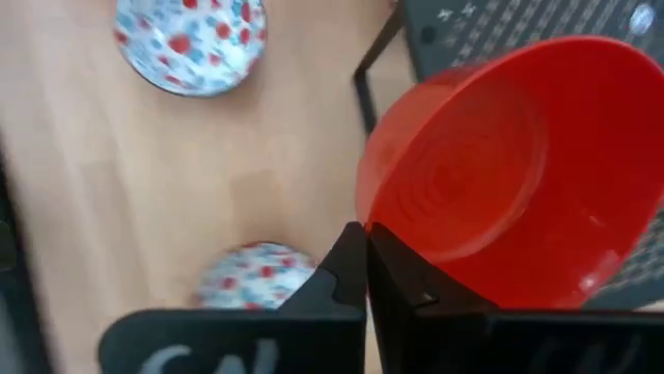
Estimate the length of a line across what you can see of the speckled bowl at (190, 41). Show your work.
Actual size ≈ 11.4 cm
Opposite edges: (120, 48), (264, 48)
Size in the image = 264 - 120 = 144 px
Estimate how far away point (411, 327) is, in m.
0.061
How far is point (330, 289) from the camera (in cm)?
6.3
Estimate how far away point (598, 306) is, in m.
0.216
